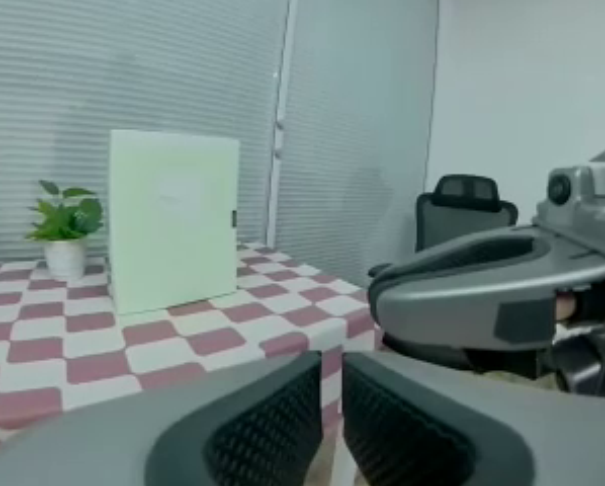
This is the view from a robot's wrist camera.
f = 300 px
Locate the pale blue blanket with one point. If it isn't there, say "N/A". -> N/A
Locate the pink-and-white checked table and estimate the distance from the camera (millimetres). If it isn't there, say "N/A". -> (90, 351), 410mm
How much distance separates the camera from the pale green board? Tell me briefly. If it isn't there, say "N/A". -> Estimated at 549mm.
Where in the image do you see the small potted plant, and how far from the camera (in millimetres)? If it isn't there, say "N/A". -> (63, 229), 588mm
